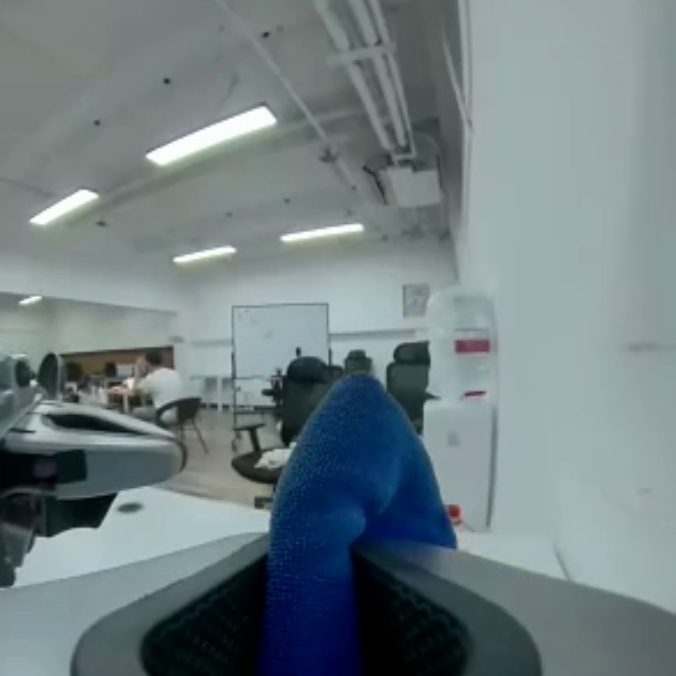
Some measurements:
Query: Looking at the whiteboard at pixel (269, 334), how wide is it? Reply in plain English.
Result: 2.7 ft or so.
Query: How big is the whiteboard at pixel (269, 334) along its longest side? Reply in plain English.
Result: 3.9 ft end to end.
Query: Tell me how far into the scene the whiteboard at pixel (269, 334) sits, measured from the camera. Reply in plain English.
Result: Around 14.1 ft.
